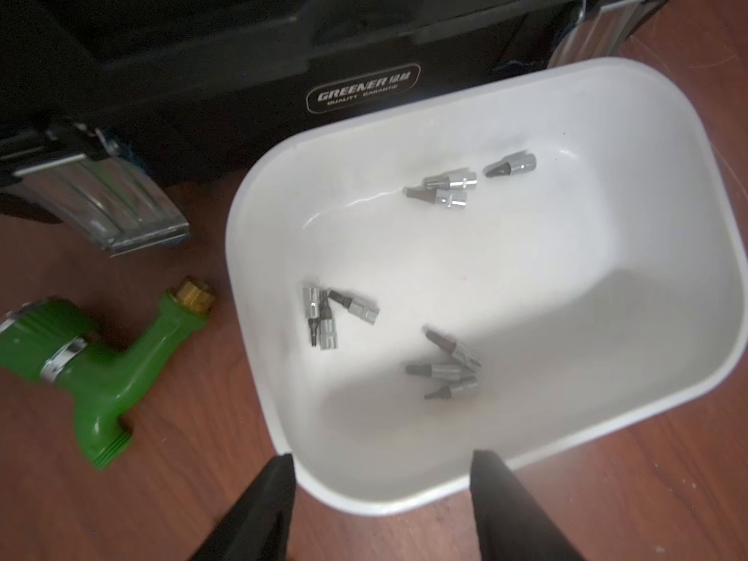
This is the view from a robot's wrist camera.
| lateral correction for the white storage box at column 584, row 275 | Right 5.3 inches |
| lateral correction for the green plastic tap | Left |
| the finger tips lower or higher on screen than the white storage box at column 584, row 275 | Lower |
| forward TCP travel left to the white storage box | 5.3 inches |
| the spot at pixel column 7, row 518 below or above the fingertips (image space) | Below |
